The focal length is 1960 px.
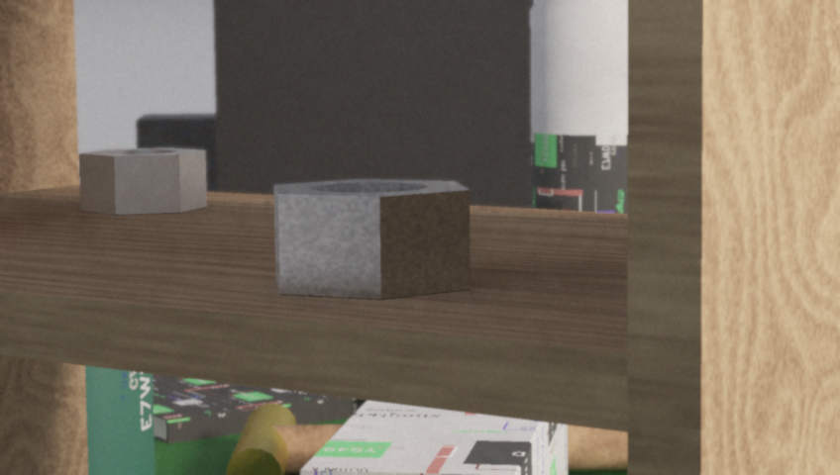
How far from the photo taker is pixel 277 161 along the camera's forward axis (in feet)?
10.964

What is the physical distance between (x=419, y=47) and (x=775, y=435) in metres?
3.023

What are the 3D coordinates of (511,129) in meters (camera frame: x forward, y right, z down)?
(3.366, 0.158, -0.187)

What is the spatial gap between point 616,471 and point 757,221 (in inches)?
26.11

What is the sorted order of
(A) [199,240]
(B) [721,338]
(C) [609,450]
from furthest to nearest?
1. (C) [609,450]
2. (A) [199,240]
3. (B) [721,338]

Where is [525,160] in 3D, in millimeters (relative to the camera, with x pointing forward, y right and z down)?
(3374, 182, -132)

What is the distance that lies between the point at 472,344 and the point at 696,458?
0.045 m

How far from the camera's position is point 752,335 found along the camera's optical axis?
1.075 ft

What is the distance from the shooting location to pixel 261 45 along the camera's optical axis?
3318 mm

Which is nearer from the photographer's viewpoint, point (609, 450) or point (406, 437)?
point (406, 437)

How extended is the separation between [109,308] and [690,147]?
132mm

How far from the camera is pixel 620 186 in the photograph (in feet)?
3.983

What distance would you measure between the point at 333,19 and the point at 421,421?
8.557ft

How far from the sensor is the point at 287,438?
3.182 ft

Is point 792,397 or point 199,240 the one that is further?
point 199,240

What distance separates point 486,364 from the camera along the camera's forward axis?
13.24 inches

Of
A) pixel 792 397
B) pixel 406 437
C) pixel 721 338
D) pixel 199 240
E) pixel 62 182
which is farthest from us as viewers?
pixel 406 437

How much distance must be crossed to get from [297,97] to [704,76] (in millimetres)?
3043

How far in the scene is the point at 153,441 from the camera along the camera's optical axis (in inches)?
35.89

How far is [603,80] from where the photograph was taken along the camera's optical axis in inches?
47.49

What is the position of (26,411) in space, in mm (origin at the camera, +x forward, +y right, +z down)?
(653, -131, 58)

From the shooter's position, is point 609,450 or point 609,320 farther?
point 609,450

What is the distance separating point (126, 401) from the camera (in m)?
0.886
